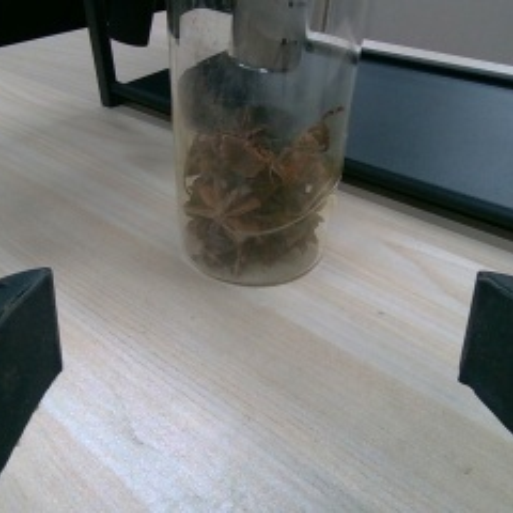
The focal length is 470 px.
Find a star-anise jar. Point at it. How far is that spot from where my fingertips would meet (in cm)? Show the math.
Where the fingertips would meet: at (252, 283), depth: about 11.2 cm
Star-anise jar: at (263, 52), depth: about 14.3 cm
Forward = object depth - fingertip depth = 14.3 - 11.2 = 3.1 cm
Right of the fingertips: about 0.6 cm
Down from the fingertips: about -7.0 cm
Straight-line distance = sqrt(forward^2 + right^2 + down^2) = sqrt(3.1^2 + 0.6^2 + (-7.0)^2) = 7.7 cm
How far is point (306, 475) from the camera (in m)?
0.129
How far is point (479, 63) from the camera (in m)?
0.407
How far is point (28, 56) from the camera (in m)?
0.441
